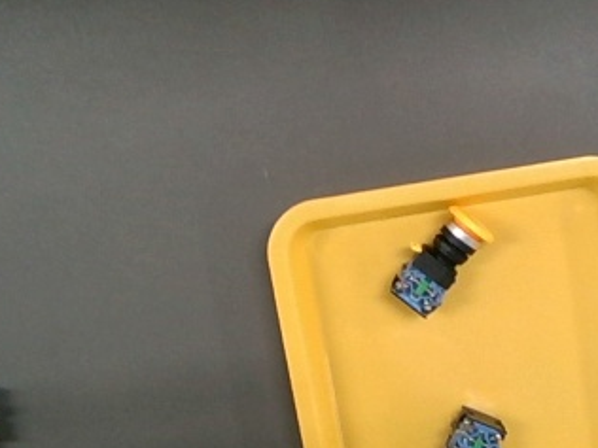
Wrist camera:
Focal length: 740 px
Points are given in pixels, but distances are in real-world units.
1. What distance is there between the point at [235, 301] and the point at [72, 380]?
~5.5 inches.
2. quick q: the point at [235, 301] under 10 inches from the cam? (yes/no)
No.
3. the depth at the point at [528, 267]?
~20.5 inches.
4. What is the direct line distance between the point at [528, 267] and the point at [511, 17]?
~7.1 inches.
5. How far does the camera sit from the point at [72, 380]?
~22.8 inches.
